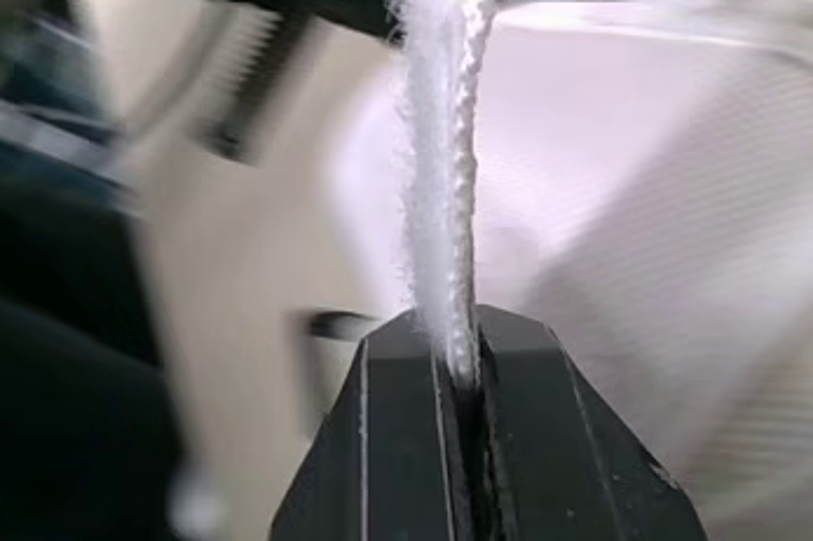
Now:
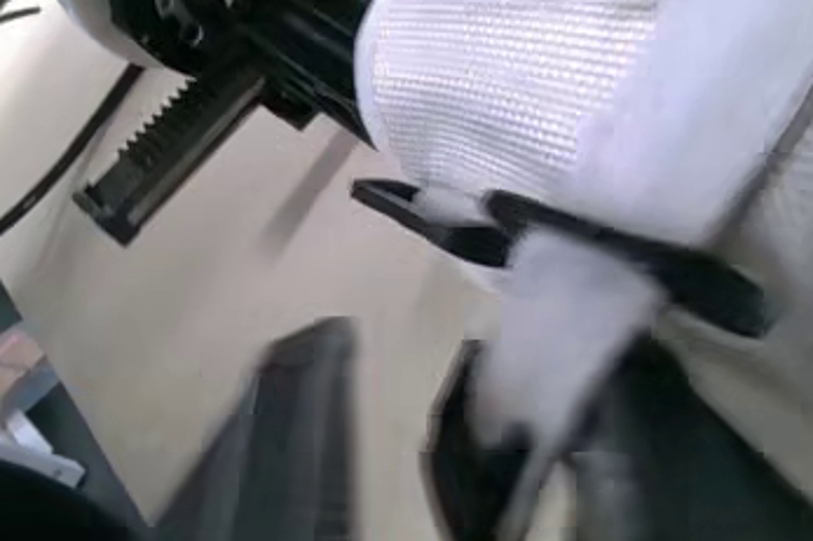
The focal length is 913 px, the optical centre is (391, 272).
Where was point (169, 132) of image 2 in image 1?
moved
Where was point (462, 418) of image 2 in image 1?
on the gripper
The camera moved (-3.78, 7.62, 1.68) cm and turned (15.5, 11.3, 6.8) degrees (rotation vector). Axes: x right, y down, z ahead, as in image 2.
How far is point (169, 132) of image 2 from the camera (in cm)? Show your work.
Match in image 1: it moved, so can't triangulate
Estimated depth ≈ 17.0 cm
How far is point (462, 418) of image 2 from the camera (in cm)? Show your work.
Match in image 1: it moves with the camera, so can't triangulate
Estimated depth ≈ 8.3 cm
